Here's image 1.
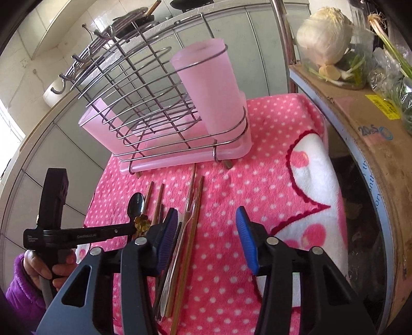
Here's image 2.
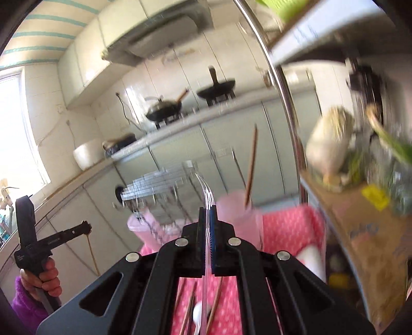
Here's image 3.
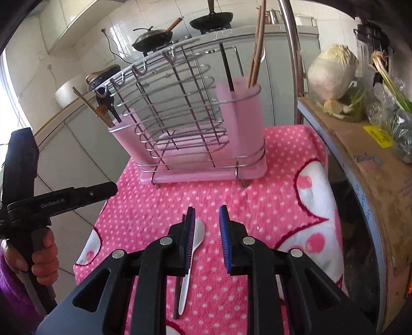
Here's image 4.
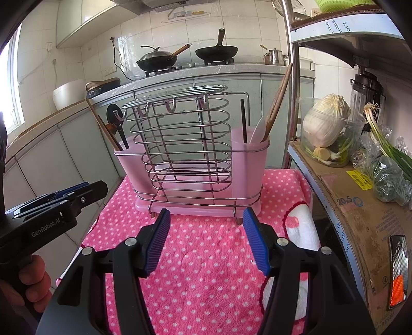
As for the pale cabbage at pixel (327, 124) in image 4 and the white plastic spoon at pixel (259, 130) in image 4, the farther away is the pale cabbage.
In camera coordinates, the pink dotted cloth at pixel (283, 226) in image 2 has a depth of 329 mm.
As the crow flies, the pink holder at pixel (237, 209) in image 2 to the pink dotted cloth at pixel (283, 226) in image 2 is 190 mm.
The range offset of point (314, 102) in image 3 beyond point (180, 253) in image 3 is 272 mm.
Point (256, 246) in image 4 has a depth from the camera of 85 mm.
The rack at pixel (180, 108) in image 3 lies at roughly 977 mm from the camera.
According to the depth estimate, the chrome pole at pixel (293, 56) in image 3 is 330 mm from the camera.
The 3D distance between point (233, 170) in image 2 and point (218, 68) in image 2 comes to 957 mm.
